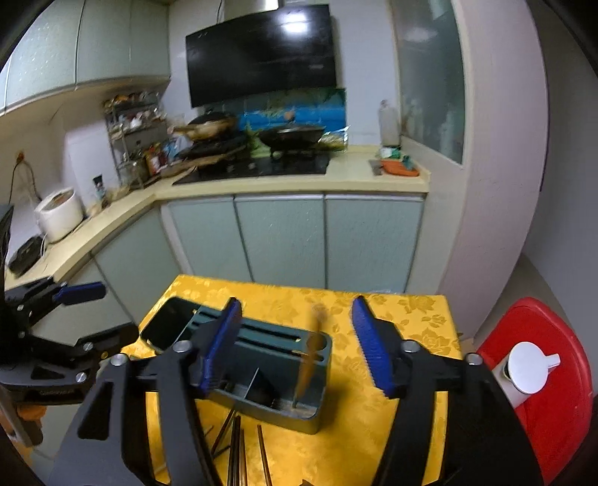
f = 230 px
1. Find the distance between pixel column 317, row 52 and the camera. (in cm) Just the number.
84.0
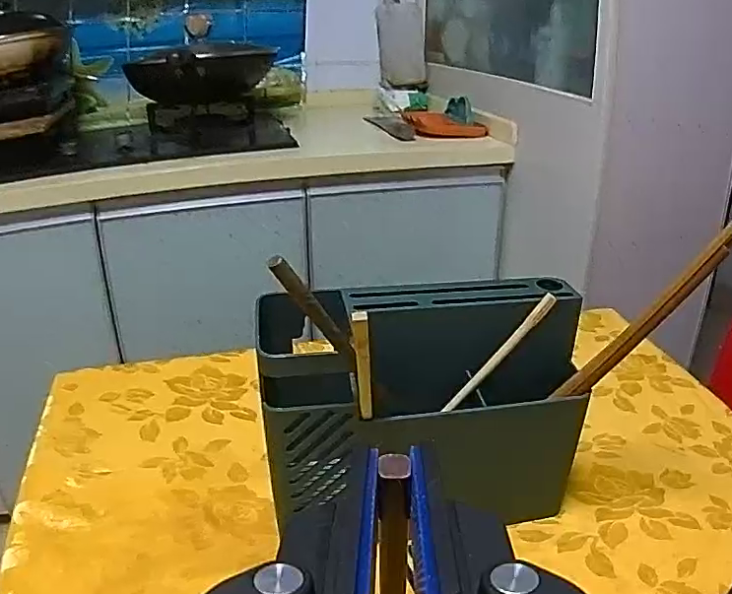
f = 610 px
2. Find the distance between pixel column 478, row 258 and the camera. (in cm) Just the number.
118.2
